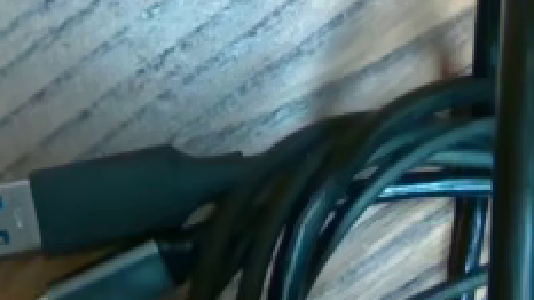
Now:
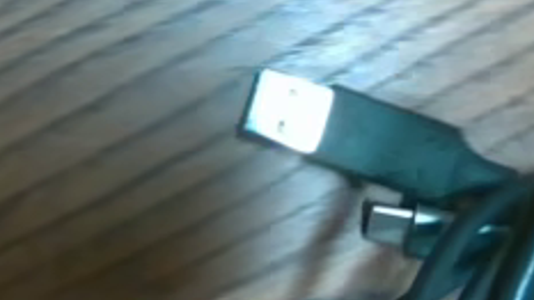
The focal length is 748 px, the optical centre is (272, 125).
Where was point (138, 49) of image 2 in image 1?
out of view
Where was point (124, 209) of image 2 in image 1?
out of view
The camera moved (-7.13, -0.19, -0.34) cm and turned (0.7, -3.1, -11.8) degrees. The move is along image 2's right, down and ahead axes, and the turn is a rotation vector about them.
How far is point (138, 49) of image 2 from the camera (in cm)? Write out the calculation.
Match in image 1: out of view, so can't triangulate
Estimated depth ≈ 13.1 cm
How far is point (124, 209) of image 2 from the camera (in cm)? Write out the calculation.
Match in image 1: out of view, so can't triangulate
Estimated depth ≈ 13.0 cm
